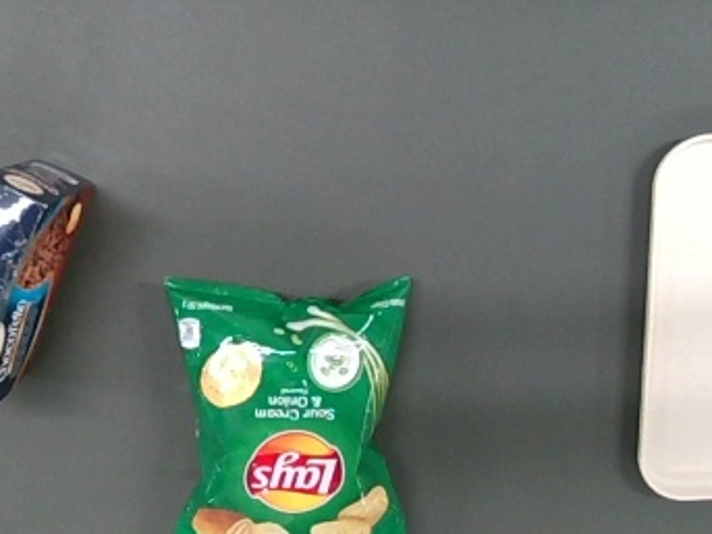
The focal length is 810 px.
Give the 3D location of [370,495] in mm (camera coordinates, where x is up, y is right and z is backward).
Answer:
(-154, 9, -542)

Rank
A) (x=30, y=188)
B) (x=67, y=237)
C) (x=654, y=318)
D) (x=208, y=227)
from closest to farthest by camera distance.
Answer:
(x=30, y=188), (x=67, y=237), (x=208, y=227), (x=654, y=318)

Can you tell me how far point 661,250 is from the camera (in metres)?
0.580

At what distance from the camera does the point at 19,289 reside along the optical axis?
44.7 cm

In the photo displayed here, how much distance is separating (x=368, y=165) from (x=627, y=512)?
32.3 centimetres

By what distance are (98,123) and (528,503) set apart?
16.24 inches

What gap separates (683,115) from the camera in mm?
572

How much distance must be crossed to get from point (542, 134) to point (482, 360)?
160 mm

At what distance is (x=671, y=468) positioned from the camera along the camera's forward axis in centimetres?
61.2

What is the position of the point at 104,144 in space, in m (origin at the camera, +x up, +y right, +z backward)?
(0.083, -0.169, -0.528)

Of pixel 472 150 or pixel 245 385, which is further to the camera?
pixel 472 150

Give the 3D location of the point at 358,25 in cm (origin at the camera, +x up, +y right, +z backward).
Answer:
(15.7, 0.0, -53.6)

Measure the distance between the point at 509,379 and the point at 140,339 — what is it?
265 mm

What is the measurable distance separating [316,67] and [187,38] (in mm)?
87

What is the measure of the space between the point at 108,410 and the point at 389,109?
0.947ft

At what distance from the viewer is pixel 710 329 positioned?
0.598m

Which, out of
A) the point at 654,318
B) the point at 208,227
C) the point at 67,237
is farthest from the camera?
the point at 654,318

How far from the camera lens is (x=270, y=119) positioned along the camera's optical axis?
21.23 inches

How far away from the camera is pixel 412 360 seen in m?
0.582

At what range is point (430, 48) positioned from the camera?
21.39 inches

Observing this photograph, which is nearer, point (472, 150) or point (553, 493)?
point (472, 150)

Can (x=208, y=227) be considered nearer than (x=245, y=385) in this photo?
No

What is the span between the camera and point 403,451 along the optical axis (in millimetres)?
593
